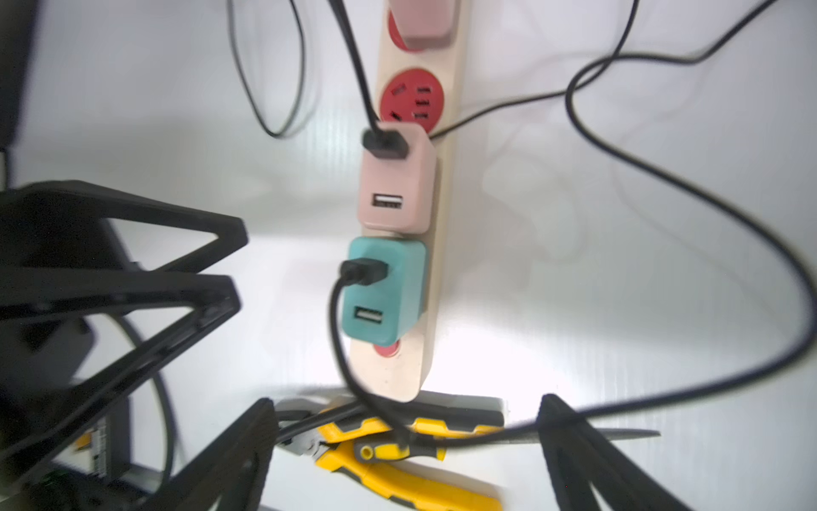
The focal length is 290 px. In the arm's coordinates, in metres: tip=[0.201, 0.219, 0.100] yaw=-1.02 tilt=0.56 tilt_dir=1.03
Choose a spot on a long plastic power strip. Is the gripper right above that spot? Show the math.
Long plastic power strip: at (392, 377)
Spot straight below the gripper: (447, 338)
Gap right in the image ≈ -0.027 m
Gap up in the image ≈ -0.015 m
Image right, in the arm's axes = (cos(yaw), sin(yaw)) = (cos(-1.02), sin(-1.02)) = (0.523, -0.852)
Image up, in the arm's axes = (-sin(yaw), cos(yaw)) = (0.852, 0.523)
Move = gap right × image right + gap up × image up = -0.027 × (0.523, -0.852) + (-0.015) × (0.852, 0.523) = (-0.027, 0.015) m
New position = tip + move = (0.201, 0.219) + (-0.027, 0.015) = (0.174, 0.234) m
Distance to move = √((-0.027)² + 0.015²) = 0.031 m
Lined up (within 0.02 m)? 0.031 ≥ 0.02, so no
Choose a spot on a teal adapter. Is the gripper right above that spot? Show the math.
Teal adapter: at (384, 305)
Spot straight below the gripper: (447, 338)
Gap right in the image ≈ -0.014 m
Gap up in the image ≈ 0.030 m
Image right, in the arm's axes = (cos(yaw), sin(yaw)) = (cos(-1.02), sin(-1.02)) = (0.523, -0.852)
Image up, in the arm's axes = (-sin(yaw), cos(yaw)) = (0.852, 0.523)
Move = gap right × image right + gap up × image up = -0.014 × (0.523, -0.852) + 0.030 × (0.852, 0.523) = (0.018, 0.028) m
New position = tip + move = (0.201, 0.219) + (0.018, 0.028) = (0.219, 0.247) m
Distance to move = √(0.018² + 0.028²) = 0.033 m
Lined up (within 0.02 m)? 0.033 ≥ 0.02, so no
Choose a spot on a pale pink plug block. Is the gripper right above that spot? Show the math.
Pale pink plug block: at (424, 18)
Spot straight below the gripper: (447, 338)
Gap right in the image ≈ -0.004 m
Gap up in the image ≈ 0.156 m
Image right, in the arm's axes = (cos(yaw), sin(yaw)) = (cos(-1.02), sin(-1.02)) = (0.523, -0.852)
Image up, in the arm's axes = (-sin(yaw), cos(yaw)) = (0.852, 0.523)
Move = gap right × image right + gap up × image up = -0.004 × (0.523, -0.852) + 0.156 × (0.852, 0.523) = (0.131, 0.085) m
New position = tip + move = (0.201, 0.219) + (0.131, 0.085) = (0.332, 0.304) m
Distance to move = √(0.131² + 0.085²) = 0.156 m
Lined up (within 0.02 m)? 0.156 ≥ 0.02, so no
